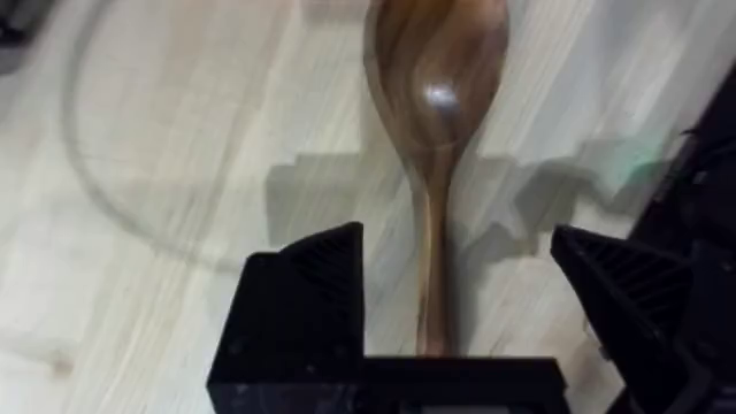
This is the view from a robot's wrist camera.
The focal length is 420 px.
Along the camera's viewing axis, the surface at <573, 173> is 25.2 centimeters out.
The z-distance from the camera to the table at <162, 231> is 23.0 centimeters.
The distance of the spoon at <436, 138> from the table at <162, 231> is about 15.7 centimeters.
